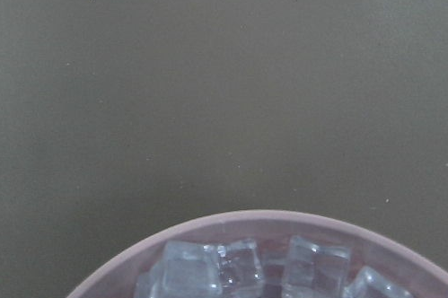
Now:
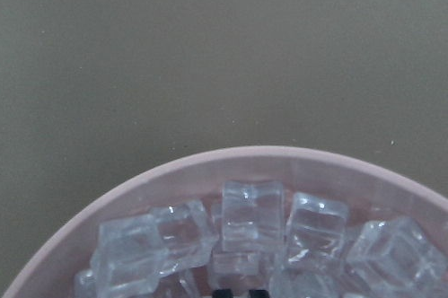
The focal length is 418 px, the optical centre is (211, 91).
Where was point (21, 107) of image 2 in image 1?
[41, 134]
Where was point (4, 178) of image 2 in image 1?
[18, 200]
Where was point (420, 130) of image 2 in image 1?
[414, 191]
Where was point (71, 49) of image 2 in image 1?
[93, 84]
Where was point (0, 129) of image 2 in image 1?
[19, 153]
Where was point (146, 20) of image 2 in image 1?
[165, 62]
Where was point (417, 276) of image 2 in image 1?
out of view
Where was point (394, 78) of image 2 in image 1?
[393, 139]
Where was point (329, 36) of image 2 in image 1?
[335, 93]
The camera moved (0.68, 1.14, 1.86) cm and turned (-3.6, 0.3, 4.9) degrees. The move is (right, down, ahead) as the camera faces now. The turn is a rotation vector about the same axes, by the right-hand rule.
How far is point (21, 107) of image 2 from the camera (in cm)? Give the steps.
Same point in image 1: (41, 134)
Lens distortion: small
Corrected for the turn = (41, 134) rotated by (3.6, -0.3, -4.9) degrees = (43, 122)
Parallax in x = 43 - 21 = 22 px
Pixels from centre = 43 - 211 = -168 px
Depth = (focal length * move right - pixels from centre * move ahead) / parallax = (418 * 0.68 - (-168) * 1.86) / 22 = (284.24 - (-312.48)) / 22 = 596.72 / 22 = 27.1 cm
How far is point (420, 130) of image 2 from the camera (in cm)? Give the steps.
Same point in image 1: (414, 191)
Lens distortion: small
Corrected for the turn = (414, 191) rotated by (3.6, -0.3, -4.9) degrees = (416, 146)
Parallax in y = 146 - 130 = 16 px
Pixels from centre = 146 - 91 = 55 px
Depth = (focal length * move down - pixels from centre * move ahead) / parallax = (418 * 1.14 - 55 * 1.86) / 16 = (476.52 - 102.3) / 16 = 374.22 / 16 = 23.4 cm
